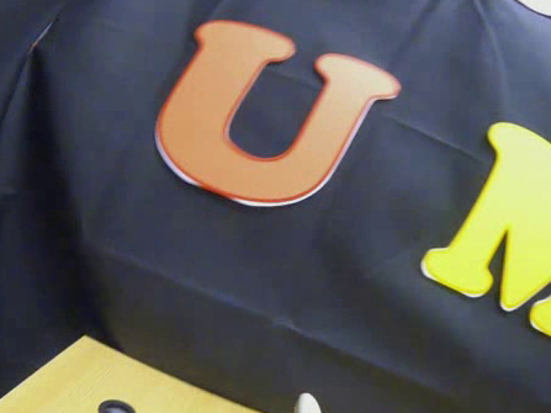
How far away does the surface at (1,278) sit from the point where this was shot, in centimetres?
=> 53.5
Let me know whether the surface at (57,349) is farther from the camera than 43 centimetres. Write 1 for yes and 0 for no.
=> 1
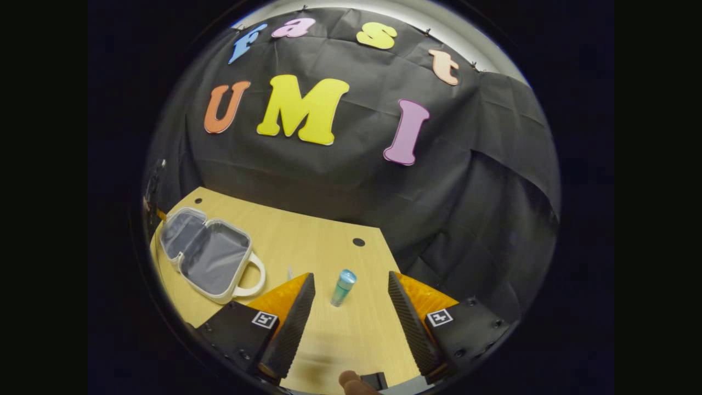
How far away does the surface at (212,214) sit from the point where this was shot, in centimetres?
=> 59.5
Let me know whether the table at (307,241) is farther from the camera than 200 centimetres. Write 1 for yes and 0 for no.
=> 0
